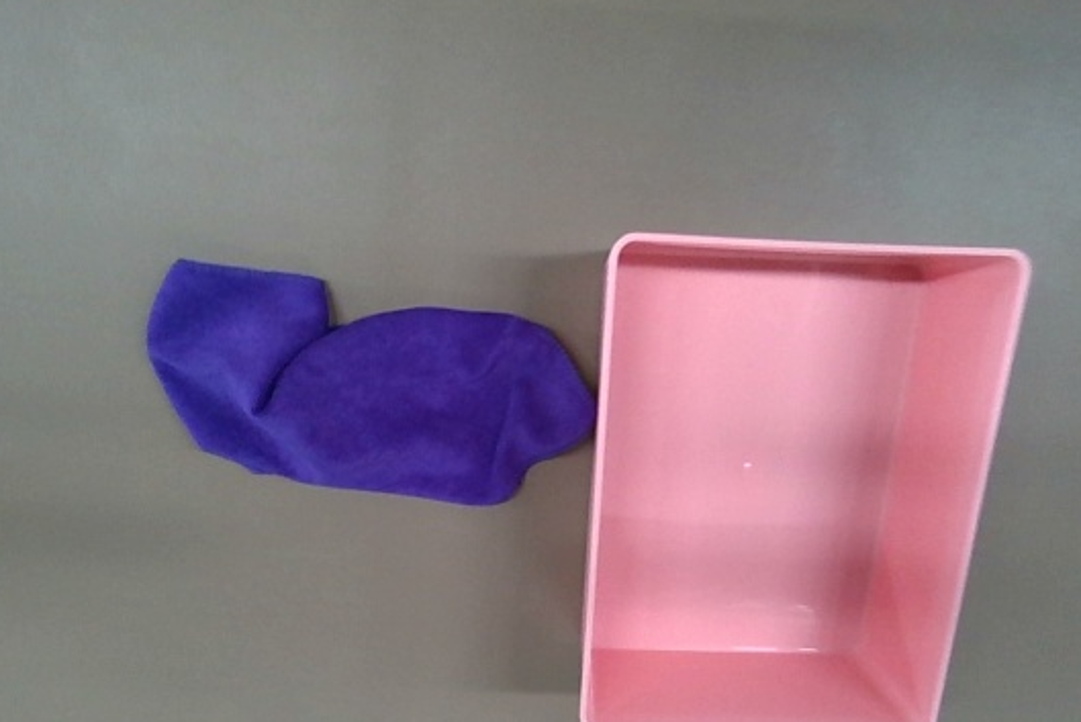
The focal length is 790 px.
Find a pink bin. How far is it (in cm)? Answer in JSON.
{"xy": [802, 395], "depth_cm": 56.5}
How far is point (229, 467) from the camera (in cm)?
57.9
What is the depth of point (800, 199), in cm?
52.9
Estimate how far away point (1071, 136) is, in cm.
51.9
